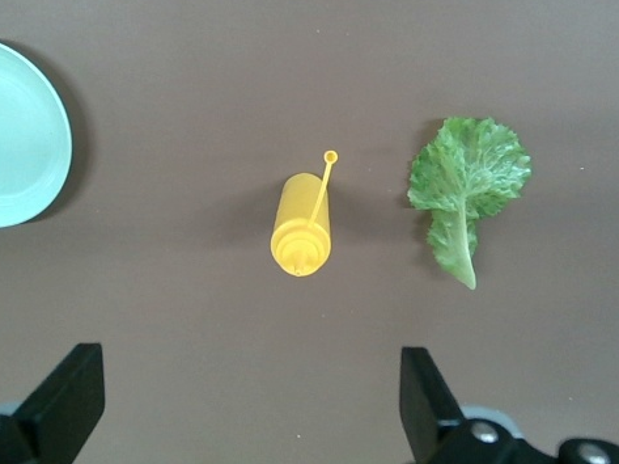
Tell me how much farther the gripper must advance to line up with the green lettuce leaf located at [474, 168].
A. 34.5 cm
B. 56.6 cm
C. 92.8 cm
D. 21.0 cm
A. 34.5 cm
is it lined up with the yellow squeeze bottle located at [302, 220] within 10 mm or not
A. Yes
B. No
B. No
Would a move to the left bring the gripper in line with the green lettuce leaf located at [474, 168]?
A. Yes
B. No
B. No
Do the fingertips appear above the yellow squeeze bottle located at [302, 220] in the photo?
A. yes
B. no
B. no
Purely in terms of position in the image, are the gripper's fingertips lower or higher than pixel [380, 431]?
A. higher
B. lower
A. higher
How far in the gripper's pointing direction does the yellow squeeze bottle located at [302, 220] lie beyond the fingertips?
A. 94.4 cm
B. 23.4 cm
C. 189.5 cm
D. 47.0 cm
B. 23.4 cm
